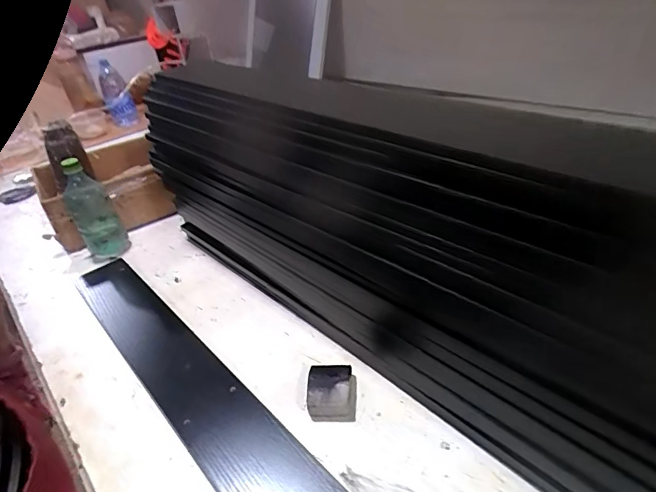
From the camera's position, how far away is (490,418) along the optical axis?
1.501 ft

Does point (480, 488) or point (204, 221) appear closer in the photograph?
point (480, 488)

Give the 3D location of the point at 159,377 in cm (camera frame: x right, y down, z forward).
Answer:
(-24.0, 18.9, 62.8)

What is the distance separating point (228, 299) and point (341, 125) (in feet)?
1.438

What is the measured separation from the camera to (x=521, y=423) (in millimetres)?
426

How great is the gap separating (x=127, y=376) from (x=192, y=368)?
0.316ft

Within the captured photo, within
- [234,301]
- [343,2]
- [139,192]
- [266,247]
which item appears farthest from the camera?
[343,2]

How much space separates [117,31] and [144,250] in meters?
1.542

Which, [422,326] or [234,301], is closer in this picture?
[422,326]

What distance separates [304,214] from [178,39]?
4.974ft

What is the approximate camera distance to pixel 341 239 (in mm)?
500

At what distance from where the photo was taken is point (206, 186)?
708mm

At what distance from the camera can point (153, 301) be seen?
773 mm

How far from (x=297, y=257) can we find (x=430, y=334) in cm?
22.4

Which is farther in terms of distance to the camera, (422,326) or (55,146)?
(55,146)

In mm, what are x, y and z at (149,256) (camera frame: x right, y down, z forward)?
(-372, 22, 915)

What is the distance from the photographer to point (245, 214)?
0.655 meters

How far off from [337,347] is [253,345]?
128 millimetres

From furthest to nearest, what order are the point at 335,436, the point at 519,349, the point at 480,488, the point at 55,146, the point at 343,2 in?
the point at 343,2, the point at 55,146, the point at 335,436, the point at 480,488, the point at 519,349

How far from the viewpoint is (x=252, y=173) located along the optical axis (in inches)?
23.03

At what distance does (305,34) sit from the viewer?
1499mm

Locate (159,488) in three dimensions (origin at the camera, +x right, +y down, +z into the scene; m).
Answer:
(-0.191, 0.275, 0.497)

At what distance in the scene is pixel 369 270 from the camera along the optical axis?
49.1 cm
